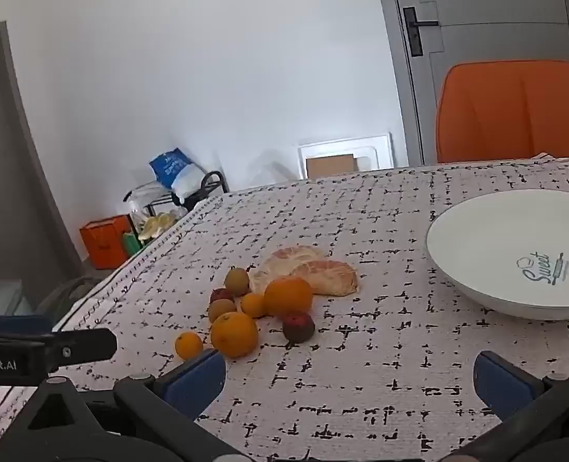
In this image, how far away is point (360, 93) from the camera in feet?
5.73

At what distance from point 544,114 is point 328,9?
1.25 m

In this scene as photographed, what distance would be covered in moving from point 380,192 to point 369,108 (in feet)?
4.46

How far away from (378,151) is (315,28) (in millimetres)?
684

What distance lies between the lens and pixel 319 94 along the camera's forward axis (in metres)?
1.82

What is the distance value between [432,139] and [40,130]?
102.27 inches

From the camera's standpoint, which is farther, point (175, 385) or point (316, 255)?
point (316, 255)

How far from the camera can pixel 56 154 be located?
2.50m

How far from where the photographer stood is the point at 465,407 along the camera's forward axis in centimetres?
20.0

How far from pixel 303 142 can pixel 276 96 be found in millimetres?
279

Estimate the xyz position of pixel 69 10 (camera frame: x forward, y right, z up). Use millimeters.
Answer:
(2004, -1503, 1476)

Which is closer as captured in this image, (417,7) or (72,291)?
(417,7)

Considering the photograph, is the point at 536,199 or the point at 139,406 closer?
the point at 139,406

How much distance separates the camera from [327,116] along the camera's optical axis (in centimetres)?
185.5

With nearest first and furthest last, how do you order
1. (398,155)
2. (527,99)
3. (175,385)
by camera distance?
(175,385) < (527,99) < (398,155)

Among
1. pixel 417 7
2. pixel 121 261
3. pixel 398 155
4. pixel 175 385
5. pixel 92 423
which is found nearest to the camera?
pixel 92 423

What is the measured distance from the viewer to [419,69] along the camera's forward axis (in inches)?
62.51

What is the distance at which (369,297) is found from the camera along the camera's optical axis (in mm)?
334

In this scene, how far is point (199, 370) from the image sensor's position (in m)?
0.11

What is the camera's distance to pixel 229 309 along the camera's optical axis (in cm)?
35.2

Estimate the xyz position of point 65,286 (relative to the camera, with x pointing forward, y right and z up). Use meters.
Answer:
(2.610, -1.692, -0.380)

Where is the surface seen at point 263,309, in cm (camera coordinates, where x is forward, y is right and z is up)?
(34.8, -2.0, -7.0)

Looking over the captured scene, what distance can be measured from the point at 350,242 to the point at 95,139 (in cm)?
246.4
